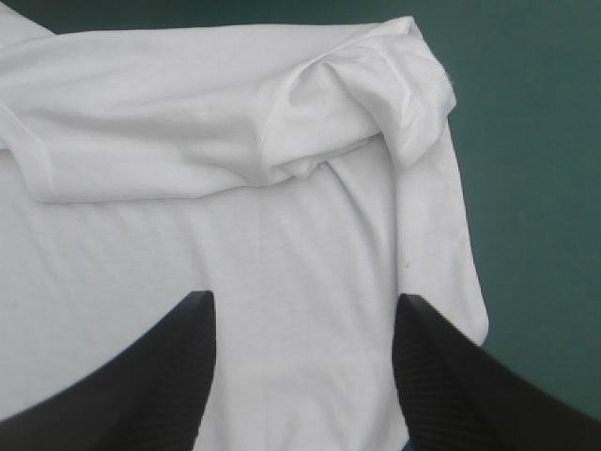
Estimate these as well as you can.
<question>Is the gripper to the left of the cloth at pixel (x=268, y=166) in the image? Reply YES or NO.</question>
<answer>NO</answer>
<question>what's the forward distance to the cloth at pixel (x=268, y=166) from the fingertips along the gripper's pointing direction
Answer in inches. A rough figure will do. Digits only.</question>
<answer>7</answer>
